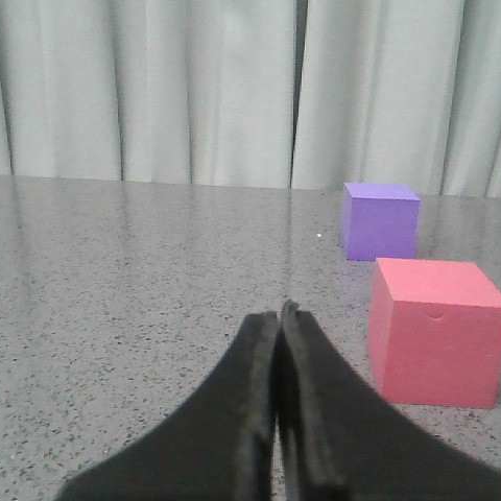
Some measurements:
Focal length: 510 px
In a top-to-bottom list of what's in the photo, would the purple cube at column 379, row 213 be placed ahead of the pink cube at column 439, row 315?
yes
Suppose a laser rangefinder on the camera measures both. Which reflection returns later, the pink cube at column 439, row 315 or the purple cube at column 379, row 213?
the purple cube
With one ping from a sonar on the camera, would it pick up the echo off the purple cube at column 379, row 213 after the one off the pink cube at column 439, row 315?
yes
